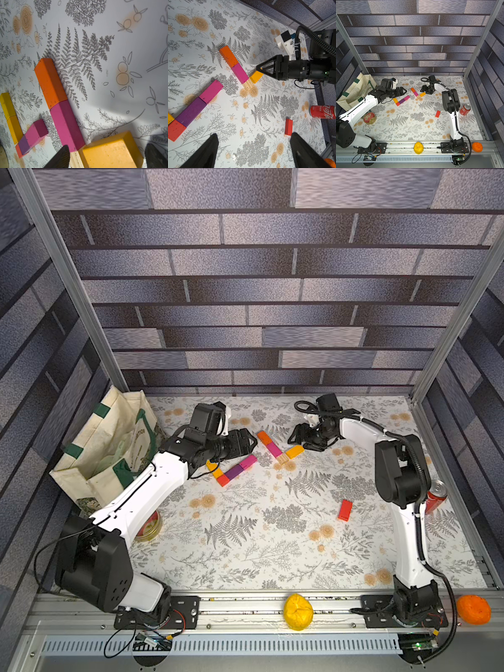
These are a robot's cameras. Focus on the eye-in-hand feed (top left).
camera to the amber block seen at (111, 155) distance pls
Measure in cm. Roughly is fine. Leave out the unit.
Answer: 10
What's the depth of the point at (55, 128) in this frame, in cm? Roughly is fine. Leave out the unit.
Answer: 19
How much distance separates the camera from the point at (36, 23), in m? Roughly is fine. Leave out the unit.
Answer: 0.19
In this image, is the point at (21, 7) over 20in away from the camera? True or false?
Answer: false
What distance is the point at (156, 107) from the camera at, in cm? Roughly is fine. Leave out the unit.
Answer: 8
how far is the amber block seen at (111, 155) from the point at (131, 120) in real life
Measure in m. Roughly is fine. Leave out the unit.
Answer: 0.04
